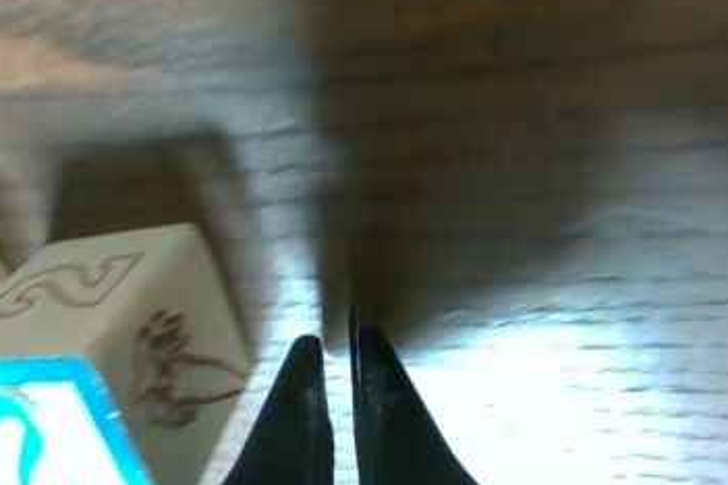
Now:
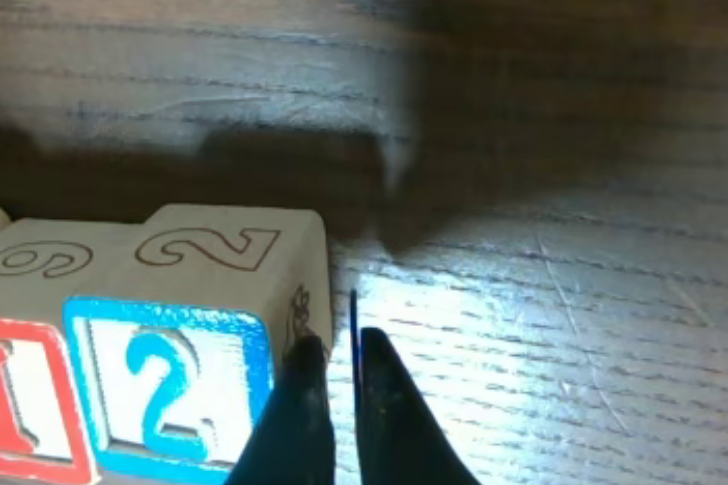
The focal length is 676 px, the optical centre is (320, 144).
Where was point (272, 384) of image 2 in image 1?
moved
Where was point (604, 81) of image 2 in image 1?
[321, 89]
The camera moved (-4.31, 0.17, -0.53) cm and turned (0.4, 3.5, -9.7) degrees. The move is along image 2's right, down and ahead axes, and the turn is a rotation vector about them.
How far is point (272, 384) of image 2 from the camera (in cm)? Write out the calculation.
In image 1: it moved, so can't triangulate
Estimated depth ≈ 8.8 cm
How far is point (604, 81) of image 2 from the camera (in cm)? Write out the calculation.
In image 1: (321, 89)
Lens distortion: small
Without the rotation = (321, 89) rotated by (-0.4, -3.5, 9.7) degrees = (289, 91)
Shift in x = 289 − 604 = -315 px
Pixels from centre = 289 − 320 = -31 px
Depth = (focal length × move right − pixels from centre × move ahead) / shift = (676 × (-4.31) − (-31) × (-0.53)) / (-315) = (-2913.56 − 16.43) / (-315) = -2929.99 / (-315) = 9.3 cm
